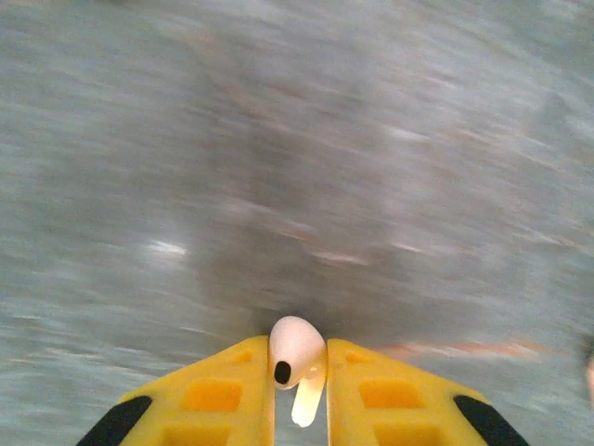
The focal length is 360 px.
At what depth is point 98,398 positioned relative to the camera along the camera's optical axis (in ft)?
0.324

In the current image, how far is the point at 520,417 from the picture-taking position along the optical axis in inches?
4.17

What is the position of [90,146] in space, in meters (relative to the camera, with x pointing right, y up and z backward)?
(-0.044, 0.016, -0.076)

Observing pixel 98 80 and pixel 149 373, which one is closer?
pixel 98 80

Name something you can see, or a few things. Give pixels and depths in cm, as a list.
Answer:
- earbud (295,348): 8.4 cm

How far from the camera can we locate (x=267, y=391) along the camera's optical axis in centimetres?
7.1

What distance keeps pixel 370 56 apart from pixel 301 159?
0.025 meters

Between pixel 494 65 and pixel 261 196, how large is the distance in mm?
55

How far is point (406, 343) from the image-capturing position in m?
0.096

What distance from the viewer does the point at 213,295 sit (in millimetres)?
89

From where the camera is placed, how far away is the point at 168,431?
58 millimetres

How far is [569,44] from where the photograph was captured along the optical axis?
72mm

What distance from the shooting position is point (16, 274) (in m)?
0.085

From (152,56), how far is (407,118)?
0.173 ft

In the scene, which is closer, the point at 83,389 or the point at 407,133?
the point at 407,133

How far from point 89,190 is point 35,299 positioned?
33mm

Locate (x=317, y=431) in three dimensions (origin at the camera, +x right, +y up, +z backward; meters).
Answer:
(0.005, -0.062, -0.105)
